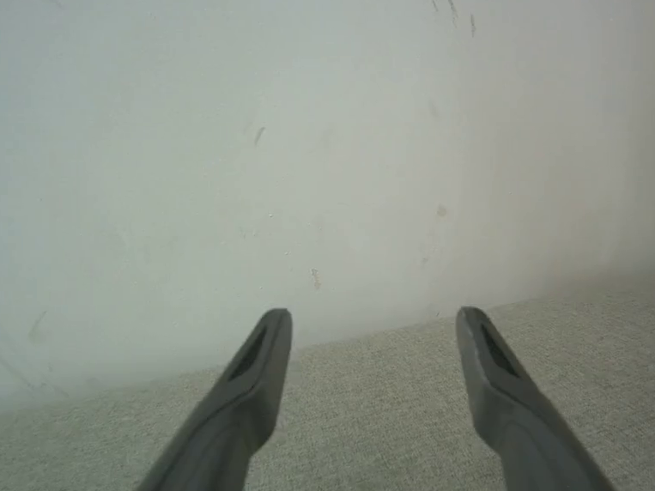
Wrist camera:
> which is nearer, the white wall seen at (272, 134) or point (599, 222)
The white wall seen at (272, 134)
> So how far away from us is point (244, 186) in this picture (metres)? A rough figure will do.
0.36 metres
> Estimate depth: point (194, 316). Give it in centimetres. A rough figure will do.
39 centimetres
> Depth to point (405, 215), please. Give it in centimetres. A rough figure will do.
39 centimetres
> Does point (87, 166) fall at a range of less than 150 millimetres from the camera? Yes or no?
No
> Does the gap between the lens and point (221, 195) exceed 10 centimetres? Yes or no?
Yes
